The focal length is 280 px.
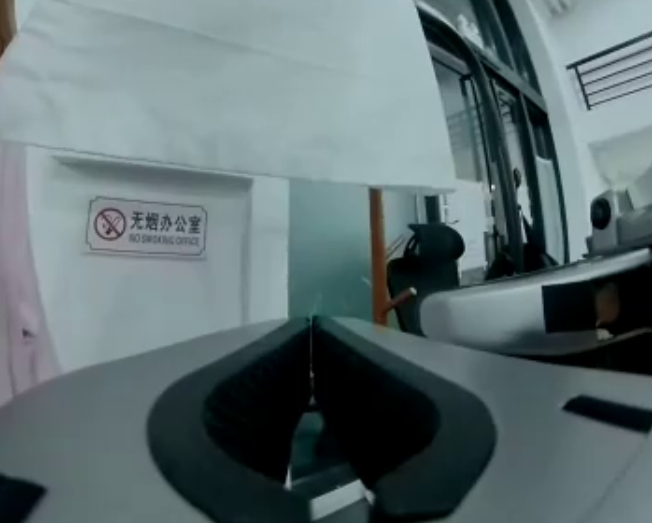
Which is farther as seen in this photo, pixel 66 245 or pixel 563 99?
pixel 563 99

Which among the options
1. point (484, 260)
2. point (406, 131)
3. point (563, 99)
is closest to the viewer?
point (406, 131)

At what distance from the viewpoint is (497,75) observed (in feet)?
6.305

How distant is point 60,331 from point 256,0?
657 millimetres

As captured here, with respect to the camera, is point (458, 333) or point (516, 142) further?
point (516, 142)

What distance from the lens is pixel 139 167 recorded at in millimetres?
484

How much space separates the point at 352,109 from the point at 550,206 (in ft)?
11.447

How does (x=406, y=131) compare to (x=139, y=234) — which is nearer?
(x=406, y=131)

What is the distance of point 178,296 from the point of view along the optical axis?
0.563 meters

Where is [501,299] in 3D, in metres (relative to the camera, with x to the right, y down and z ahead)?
(0.071, 0.018, 0.109)

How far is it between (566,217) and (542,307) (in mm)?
3912

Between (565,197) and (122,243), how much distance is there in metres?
4.042

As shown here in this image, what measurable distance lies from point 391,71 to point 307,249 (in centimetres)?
86.1

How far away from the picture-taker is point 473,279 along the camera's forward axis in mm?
1709

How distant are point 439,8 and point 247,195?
110.80 inches

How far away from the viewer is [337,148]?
22.3 cm

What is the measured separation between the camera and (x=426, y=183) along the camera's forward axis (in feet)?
0.893

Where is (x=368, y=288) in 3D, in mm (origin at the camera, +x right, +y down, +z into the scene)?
(187, 121, 1269)

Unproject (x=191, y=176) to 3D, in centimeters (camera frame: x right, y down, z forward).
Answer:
(-28.7, -17.0, 54.2)

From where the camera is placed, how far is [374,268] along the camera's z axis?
2.115 ft

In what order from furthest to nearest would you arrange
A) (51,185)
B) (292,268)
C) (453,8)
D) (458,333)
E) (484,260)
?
1. (453,8)
2. (484,260)
3. (292,268)
4. (51,185)
5. (458,333)

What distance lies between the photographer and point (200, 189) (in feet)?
1.850

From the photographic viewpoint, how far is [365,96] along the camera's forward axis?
0.238m
